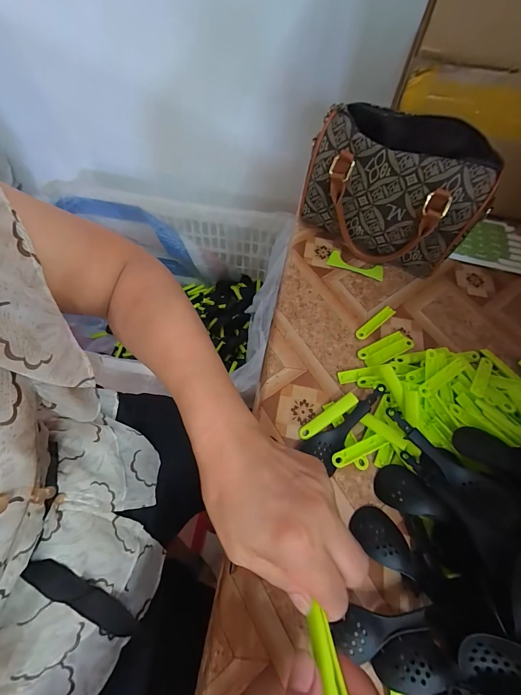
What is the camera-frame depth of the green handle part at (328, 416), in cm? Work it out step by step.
Edge pixels: (299, 437), (356, 397)
Real size across the line of sight ≈ 7.8 cm
Apparent size = sqrt((356 - 299)^2 + (437 - 397)^2) = 70 px
Focal length ≈ 300 px
Distance = focal length * real size / apparent size = 300 * 7.8 / 70 = 33.4 cm
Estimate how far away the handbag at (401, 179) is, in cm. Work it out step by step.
Edge pixels: (309, 162), (489, 210)
Real size across the line of sight ≈ 26.4 cm
Apparent size = sqrt((489 - 309)^2 + (210 - 162)^2) = 186 px
Distance = focal length * real size / apparent size = 300 * 26.4 / 186 = 42.6 cm
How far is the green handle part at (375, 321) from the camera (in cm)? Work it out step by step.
Edge pixels: (356, 339), (392, 308)
Real size across the line of sight ≈ 6.4 cm
Apparent size = sqrt((392 - 356)^2 + (339 - 308)^2) = 48 px
Distance = focal length * real size / apparent size = 300 * 6.4 / 48 = 40.0 cm
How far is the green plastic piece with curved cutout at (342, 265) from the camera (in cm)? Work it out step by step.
Edge pixels: (328, 256), (383, 273)
Real size across the line of sight ≈ 8.8 cm
Apparent size = sqrt((383 - 328)^2 + (273 - 256)^2) = 58 px
Distance = focal length * real size / apparent size = 300 * 8.8 / 58 = 45.5 cm
